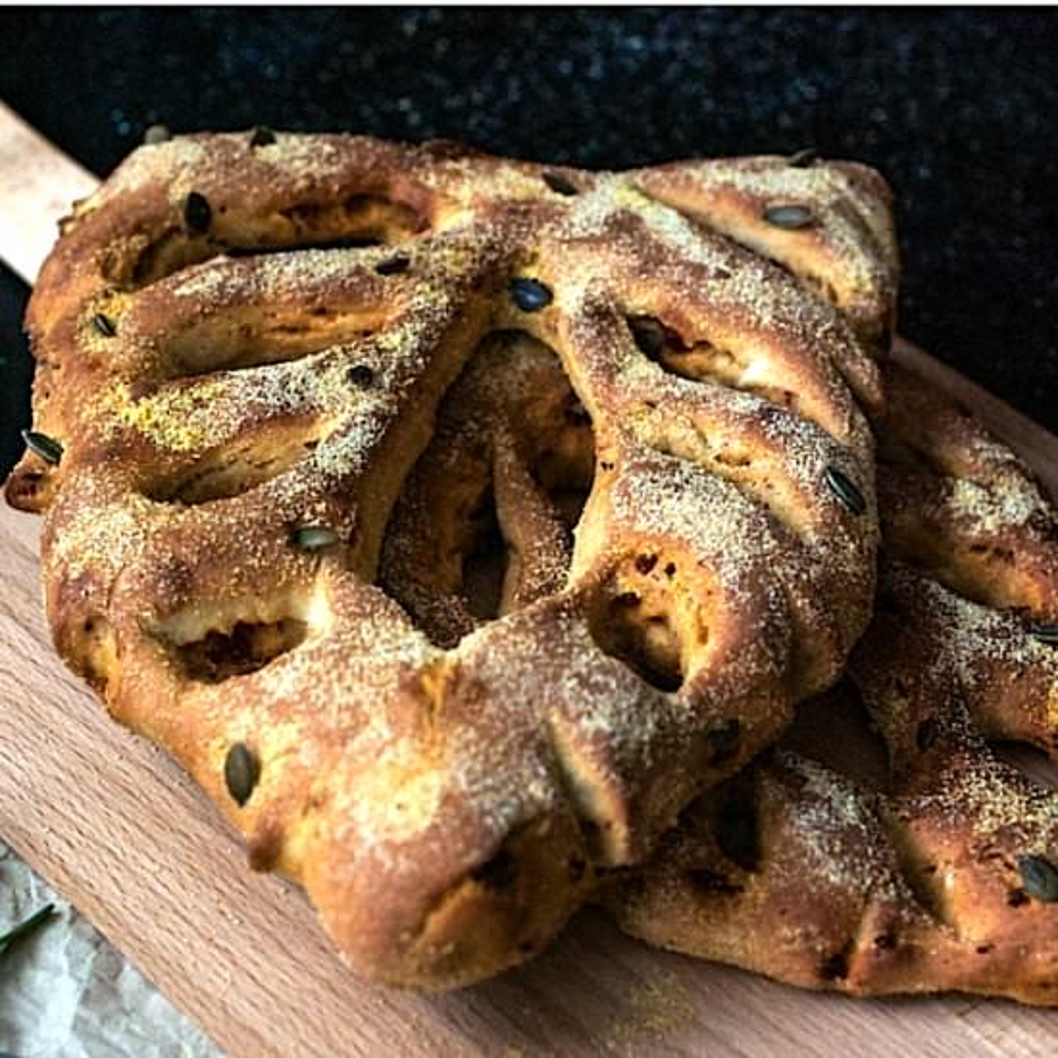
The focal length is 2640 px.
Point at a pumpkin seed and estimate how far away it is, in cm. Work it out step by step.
Location: (241, 772)
Endpoints: (241, 743), (241, 806)
Span in pixels = 806 − 743 = 63 px
True span ≈ 1.3 cm
Depth = focal length × true span ÷ span in pixels = 2640 × 1.3 ÷ 63 = 54.5 cm
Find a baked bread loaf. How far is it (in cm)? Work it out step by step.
Location: (454, 508)
Endpoints: (16, 478), (870, 539)
Span in pixels = √((870 − 16)² + (539 − 478)²) = 856 px
True span ≈ 18.8 cm
Depth = focal length × true span ÷ span in pixels = 2640 × 18.8 ÷ 856 = 58.0 cm
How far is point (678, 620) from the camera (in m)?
0.56
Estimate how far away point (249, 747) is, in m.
0.53
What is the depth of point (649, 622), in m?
0.56
